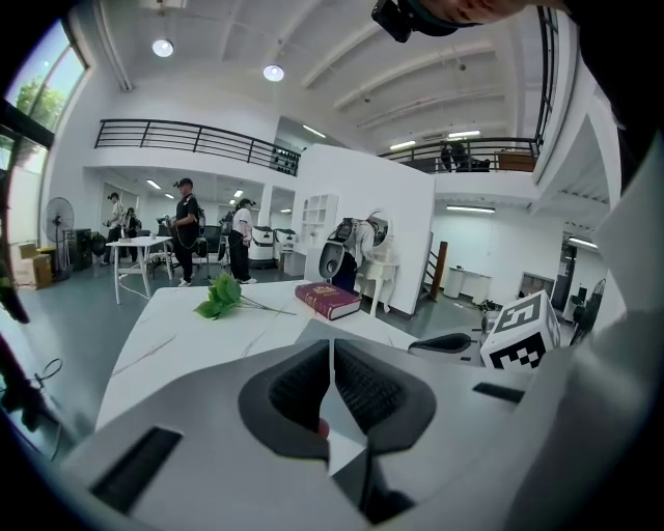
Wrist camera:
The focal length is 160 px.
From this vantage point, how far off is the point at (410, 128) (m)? 4.735
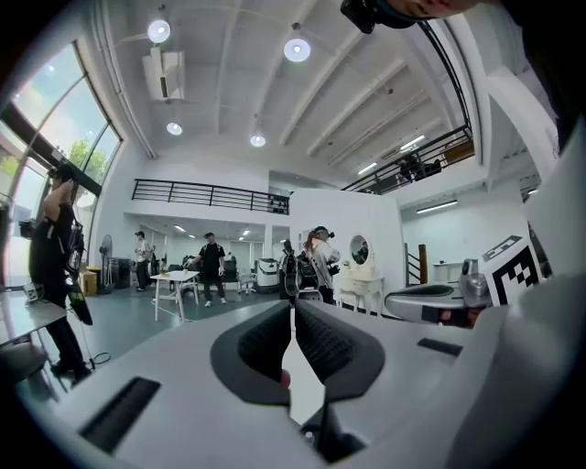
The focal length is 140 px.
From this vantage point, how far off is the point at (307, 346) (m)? 0.081
